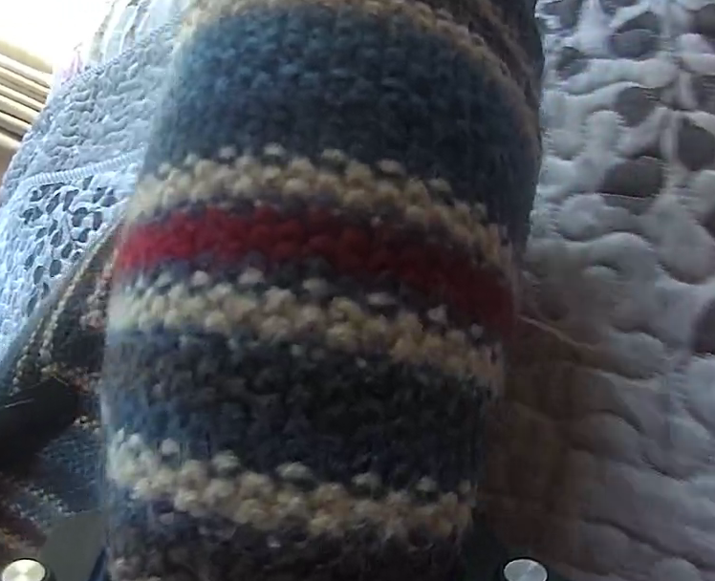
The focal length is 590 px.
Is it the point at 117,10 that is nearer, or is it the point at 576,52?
the point at 576,52

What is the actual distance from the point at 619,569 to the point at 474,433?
0.10 metres

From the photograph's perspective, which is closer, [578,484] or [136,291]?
[136,291]

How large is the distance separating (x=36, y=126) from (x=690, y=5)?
84.1 centimetres

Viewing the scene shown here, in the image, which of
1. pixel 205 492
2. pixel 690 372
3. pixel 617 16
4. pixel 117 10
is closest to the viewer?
pixel 205 492

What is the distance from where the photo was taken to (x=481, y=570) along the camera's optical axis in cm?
8.6

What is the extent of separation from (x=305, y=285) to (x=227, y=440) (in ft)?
0.08

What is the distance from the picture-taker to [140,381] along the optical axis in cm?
8.0

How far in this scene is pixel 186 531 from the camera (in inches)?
2.84

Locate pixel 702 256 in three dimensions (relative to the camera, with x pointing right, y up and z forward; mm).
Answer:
(110, 11, 163)

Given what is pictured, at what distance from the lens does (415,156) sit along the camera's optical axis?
0.281 ft

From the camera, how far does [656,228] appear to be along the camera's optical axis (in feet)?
0.58

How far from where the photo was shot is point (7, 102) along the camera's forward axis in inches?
46.81

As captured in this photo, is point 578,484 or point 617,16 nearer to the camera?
point 578,484

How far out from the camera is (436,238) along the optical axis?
0.09m

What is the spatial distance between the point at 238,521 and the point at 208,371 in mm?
21

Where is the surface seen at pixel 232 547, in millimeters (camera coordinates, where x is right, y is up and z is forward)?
(-16, -34, 71)

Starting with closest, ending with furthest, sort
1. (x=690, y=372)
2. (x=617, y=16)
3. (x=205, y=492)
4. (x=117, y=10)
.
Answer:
1. (x=205, y=492)
2. (x=690, y=372)
3. (x=617, y=16)
4. (x=117, y=10)

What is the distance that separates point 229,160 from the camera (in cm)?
8.3

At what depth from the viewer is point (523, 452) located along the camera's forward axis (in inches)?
7.30

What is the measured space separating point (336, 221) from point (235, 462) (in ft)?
0.12

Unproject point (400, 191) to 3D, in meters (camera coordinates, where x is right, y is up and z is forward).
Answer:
(0.006, 0.014, 0.083)

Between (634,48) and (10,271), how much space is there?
66.9 centimetres
